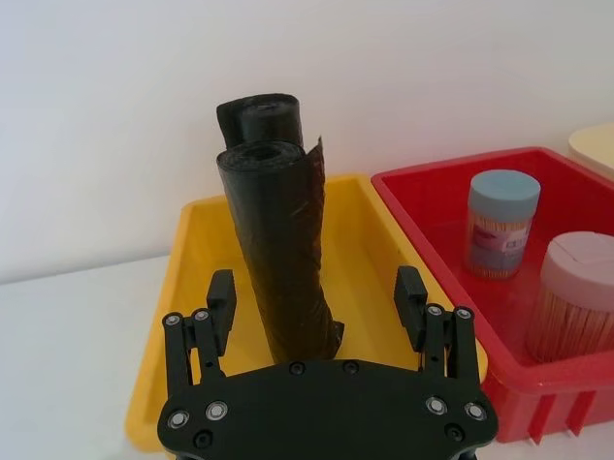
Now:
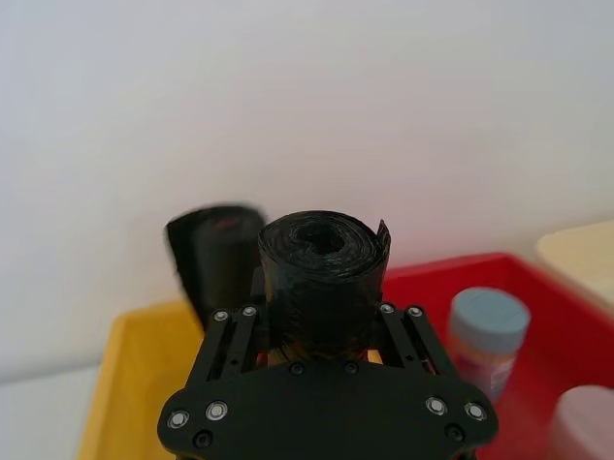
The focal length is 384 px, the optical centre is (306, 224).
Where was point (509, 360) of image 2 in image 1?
[524, 227]
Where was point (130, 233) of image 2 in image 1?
[191, 139]
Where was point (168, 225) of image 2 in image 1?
[218, 107]
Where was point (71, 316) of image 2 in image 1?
[150, 212]
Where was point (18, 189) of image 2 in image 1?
[103, 102]
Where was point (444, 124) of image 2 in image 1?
[474, 19]
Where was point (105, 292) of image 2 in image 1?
[175, 192]
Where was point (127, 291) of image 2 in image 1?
[192, 191]
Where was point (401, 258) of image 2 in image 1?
[434, 159]
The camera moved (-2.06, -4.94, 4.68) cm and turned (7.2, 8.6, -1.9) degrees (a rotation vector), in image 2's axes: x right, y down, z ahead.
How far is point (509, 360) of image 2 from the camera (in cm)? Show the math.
In image 1: (524, 227)
Lens distortion: small
With the camera's turn undone = (524, 227) rotated by (-7.2, -8.6, 1.9) degrees = (454, 280)
Shift in y = 280 - 360 = -80 px
Pixels from centre = 280 - 224 = 56 px
Depth = (focal length * move down - pixels from centre * move ahead) / shift = (384 * (-4.94) - 56 * 4.68) / (-80) = (-1896.96 - 262.08) / (-80) = -2159.04 / (-80) = 27.0 cm
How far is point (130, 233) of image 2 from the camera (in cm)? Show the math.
In image 1: (191, 139)
Lens distortion: small
With the camera's turn undone = (191, 139) rotated by (-7.2, -8.6, 1.9) degrees = (130, 180)
Shift in y = 180 - 233 = -53 px
Pixels from centre = 180 - 224 = -44 px
Depth = (focal length * move down - pixels from centre * move ahead) / shift = (384 * (-4.94) - (-44) * 4.68) / (-53) = (-1896.96 - (-205.92)) / (-53) = -1691.04 / (-53) = 31.9 cm
